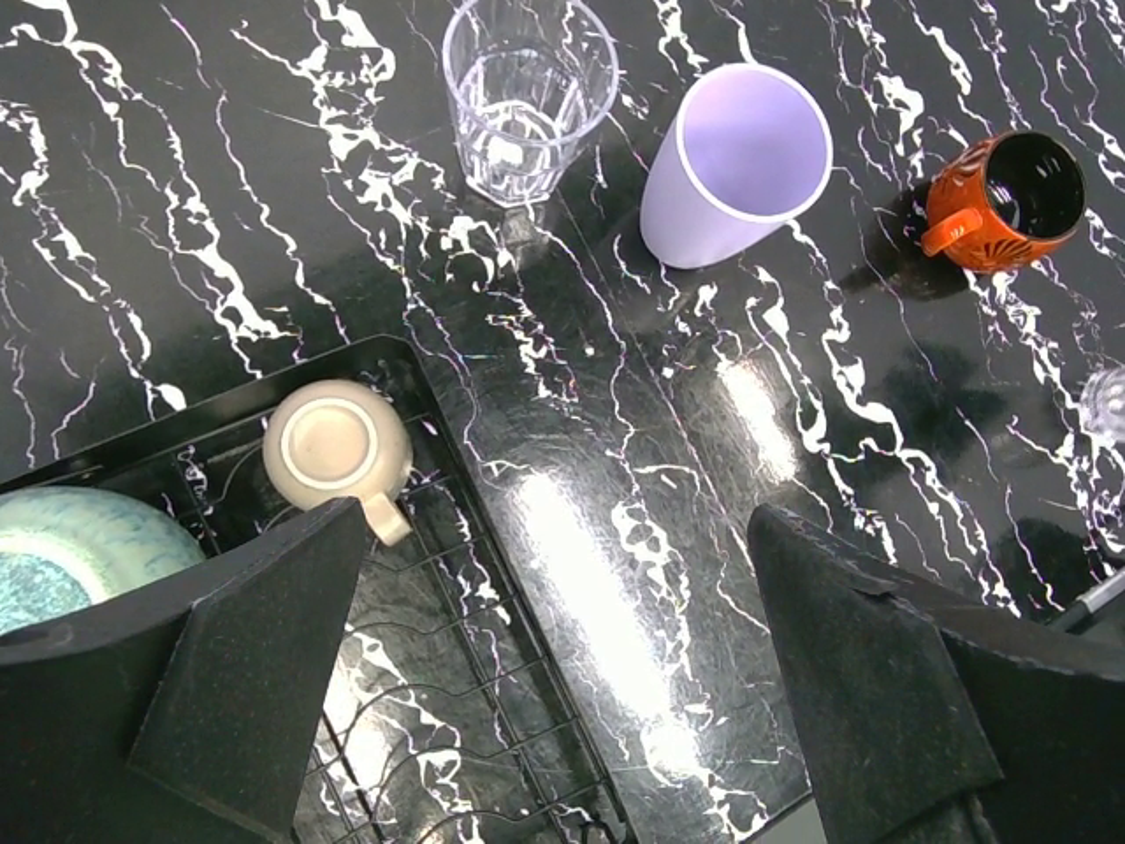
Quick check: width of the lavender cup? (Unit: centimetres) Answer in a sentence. The real width of the lavender cup is roughly 7 cm.
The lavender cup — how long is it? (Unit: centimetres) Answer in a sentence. The estimated length of the lavender cup is 11 cm.
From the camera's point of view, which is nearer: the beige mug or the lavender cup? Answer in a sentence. Measured from the camera, the closer of the beige mug and the lavender cup is the beige mug.
